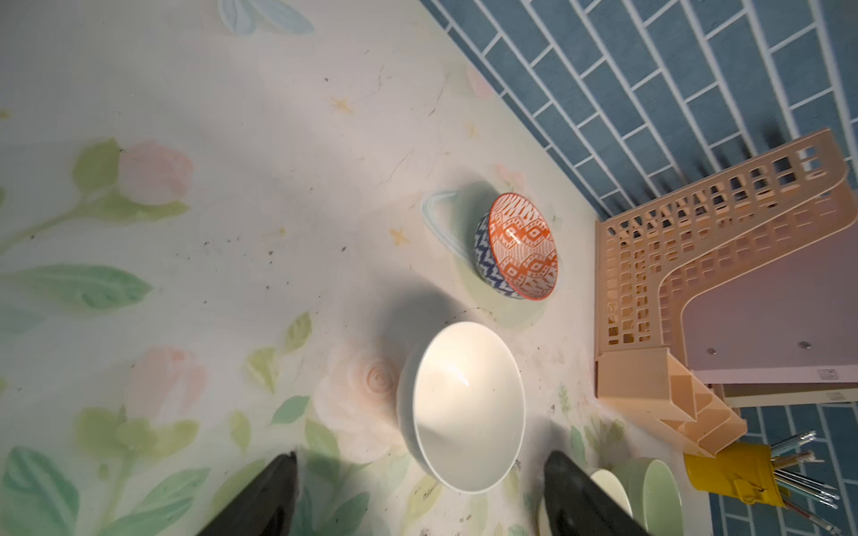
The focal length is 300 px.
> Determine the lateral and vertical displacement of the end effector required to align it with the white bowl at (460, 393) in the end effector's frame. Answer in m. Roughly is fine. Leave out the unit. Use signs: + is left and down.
(-0.04, 0.13)
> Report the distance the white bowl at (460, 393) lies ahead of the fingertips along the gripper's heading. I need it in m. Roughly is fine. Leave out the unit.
0.16
